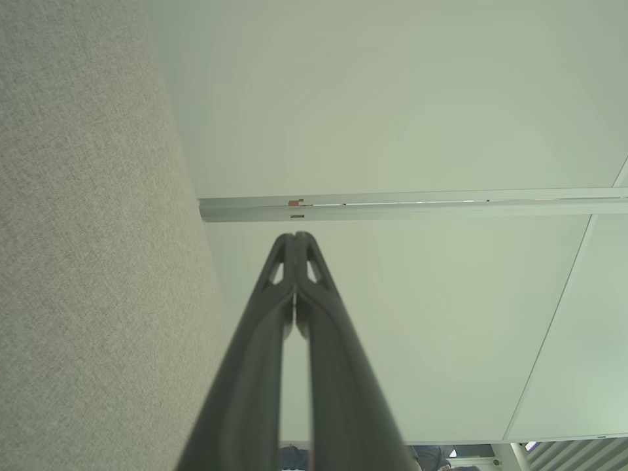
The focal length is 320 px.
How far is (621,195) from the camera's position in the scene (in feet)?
2.334

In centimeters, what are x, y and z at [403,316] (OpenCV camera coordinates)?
(24.3, 22.1, 90.9)

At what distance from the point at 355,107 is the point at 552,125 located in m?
0.381

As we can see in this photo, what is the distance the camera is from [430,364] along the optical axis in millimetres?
1003

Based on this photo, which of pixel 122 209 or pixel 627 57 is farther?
pixel 627 57

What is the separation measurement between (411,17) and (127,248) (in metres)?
0.587

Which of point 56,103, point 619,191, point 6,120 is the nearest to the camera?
point 6,120

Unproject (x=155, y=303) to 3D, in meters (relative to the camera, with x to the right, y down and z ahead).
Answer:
(-0.146, 0.063, 0.283)

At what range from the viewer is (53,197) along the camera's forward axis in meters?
0.167

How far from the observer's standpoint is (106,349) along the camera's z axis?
21.2cm

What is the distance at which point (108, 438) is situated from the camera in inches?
8.45

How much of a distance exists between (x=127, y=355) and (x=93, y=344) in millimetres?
44

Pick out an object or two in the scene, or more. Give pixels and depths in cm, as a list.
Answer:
- pale wall panel [421,98]: 62.2 cm

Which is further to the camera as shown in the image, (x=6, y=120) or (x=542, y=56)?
(x=542, y=56)

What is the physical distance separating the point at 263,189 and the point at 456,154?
0.422 meters

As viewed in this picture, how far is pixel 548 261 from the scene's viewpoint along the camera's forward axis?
80.8cm

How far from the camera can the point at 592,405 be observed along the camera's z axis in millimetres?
1092

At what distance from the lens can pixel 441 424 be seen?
1.146 m
